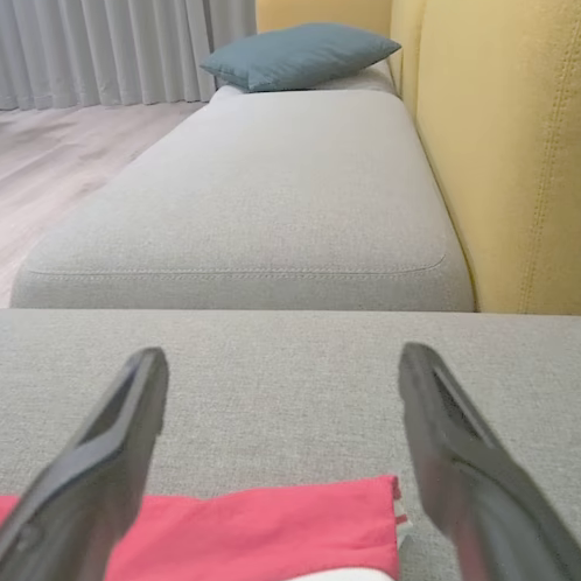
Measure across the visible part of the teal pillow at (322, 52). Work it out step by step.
True span ≈ 54.1 cm
Edges: (213, 75), (389, 38)
Span in the image = √((389 - 213)² + (75 - 38)²) = 180 px
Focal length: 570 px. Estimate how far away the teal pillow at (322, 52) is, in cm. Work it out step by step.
Depth = focal length · true span / span in the image = 570 · 54.1 / 180 = 171.3 cm
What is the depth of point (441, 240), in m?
0.684
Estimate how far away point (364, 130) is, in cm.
111.5
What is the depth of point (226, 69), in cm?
174.7
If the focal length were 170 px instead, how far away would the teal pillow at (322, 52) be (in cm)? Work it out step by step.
Depth = focal length · true span / span in the image = 170 · 54.1 / 180 = 51.1 cm
